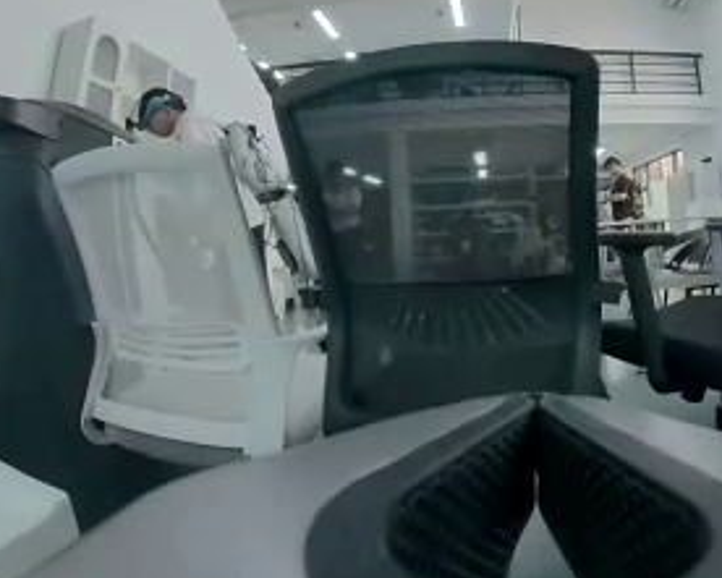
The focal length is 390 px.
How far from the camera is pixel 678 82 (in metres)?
3.905

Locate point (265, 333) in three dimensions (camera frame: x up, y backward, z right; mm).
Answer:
(-73, -703, -157)

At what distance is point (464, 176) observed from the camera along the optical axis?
1.694 ft

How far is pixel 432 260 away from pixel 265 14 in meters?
6.955

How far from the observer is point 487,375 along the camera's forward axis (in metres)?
0.605

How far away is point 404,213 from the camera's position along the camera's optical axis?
588mm

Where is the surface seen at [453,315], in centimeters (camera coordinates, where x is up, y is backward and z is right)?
(-4.4, -63.2, 14.4)

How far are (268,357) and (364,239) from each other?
25.4cm

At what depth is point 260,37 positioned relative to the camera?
20.878 feet

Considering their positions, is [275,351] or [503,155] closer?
[503,155]

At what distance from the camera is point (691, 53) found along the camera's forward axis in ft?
12.140

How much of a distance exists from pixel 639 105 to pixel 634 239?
5.405 m

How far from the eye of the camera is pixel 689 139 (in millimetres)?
4324

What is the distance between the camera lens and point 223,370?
2.391 ft

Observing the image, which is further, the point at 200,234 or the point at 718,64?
the point at 718,64

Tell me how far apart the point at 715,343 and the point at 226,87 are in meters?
3.783

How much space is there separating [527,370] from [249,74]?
415.1 centimetres

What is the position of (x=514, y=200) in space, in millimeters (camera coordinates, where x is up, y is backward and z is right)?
(119, -505, 204)

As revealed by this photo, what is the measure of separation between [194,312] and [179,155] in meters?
0.268

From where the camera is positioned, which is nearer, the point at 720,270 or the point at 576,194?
the point at 576,194

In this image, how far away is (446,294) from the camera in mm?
631

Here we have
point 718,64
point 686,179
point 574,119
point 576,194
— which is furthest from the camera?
point 686,179

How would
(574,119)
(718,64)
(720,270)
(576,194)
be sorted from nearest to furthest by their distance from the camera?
(574,119) < (576,194) < (720,270) < (718,64)
